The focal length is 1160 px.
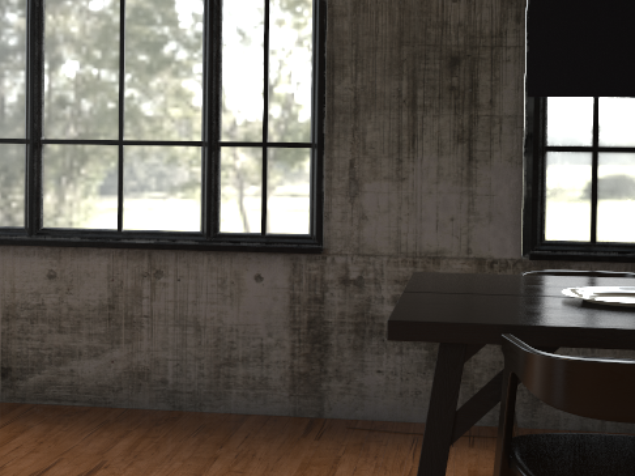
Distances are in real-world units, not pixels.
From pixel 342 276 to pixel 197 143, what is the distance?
1.18 meters

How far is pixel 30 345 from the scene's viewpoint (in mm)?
7067

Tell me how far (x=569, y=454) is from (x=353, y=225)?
3.10 metres

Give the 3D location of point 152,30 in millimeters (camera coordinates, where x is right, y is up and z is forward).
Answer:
(-998, 1250, 6927)

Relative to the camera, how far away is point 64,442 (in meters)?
6.18

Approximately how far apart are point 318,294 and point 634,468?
3306 millimetres

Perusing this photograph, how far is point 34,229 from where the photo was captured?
23.3 feet

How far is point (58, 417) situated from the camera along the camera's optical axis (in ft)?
22.1

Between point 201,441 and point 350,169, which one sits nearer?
point 201,441

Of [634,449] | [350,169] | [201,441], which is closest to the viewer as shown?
[634,449]

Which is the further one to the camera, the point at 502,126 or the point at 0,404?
the point at 0,404

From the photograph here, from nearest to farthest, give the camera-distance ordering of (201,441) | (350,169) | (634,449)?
(634,449) < (201,441) < (350,169)

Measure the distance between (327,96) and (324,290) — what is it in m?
1.14

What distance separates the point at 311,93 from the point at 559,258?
172 centimetres

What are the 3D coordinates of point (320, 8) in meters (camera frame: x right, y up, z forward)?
(0.02, 1.35, 6.74)

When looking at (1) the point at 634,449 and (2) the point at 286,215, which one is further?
(2) the point at 286,215

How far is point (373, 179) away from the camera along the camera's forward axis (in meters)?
6.71

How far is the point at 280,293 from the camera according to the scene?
6.83 meters

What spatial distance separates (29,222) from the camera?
7.08 meters

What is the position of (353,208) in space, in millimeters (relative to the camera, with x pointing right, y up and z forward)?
(208, 172, 6733)

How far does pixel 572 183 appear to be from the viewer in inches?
262

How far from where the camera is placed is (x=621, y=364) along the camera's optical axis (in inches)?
128

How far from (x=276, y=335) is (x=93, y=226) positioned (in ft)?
4.31
